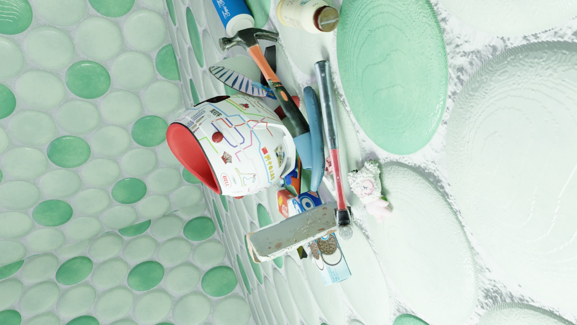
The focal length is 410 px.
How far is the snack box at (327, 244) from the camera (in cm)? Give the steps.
Endpoints: (300, 194), (336, 283)
Actual span ≈ 23.3 cm
Apparent span = sqrt((336 - 300)^2 + (283 - 194)^2) = 96 px
Distance from the camera = focal length * actual span / apparent span = 410 * 23.3 / 96 = 99.5 cm
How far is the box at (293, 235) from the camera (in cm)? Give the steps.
Endpoints: (248, 250), (339, 215)
Actual span ≈ 21.0 cm
Apparent span = sqrt((339 - 248)^2 + (250 - 215)^2) = 97 px
Distance from the camera = focal length * actual span / apparent span = 410 * 21.0 / 97 = 88.8 cm
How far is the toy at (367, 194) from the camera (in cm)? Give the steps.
Endpoints: (364, 162), (380, 222)
Actual span ≈ 10.9 cm
Apparent span = sqrt((380 - 364)^2 + (222 - 162)^2) = 62 px
Distance from the camera = focal length * actual span / apparent span = 410 * 10.9 / 62 = 72.1 cm
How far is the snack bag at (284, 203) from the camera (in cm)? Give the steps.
Endpoints: (288, 190), (281, 215)
Actual span ≈ 7.5 cm
Apparent span = sqrt((288 - 281)^2 + (215 - 190)^2) = 26 px
Distance from the camera = focal length * actual span / apparent span = 410 * 7.5 / 26 = 118.3 cm
